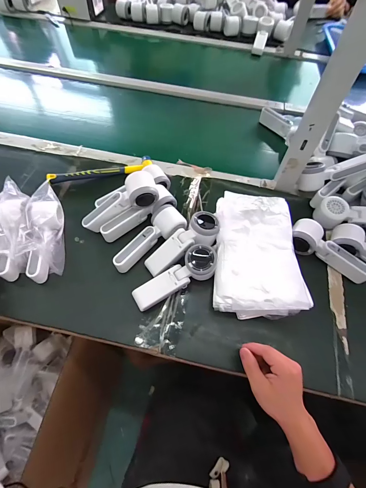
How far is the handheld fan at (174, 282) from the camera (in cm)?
48.1
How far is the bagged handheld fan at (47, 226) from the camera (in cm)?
51.2
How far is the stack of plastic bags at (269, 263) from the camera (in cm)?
51.2
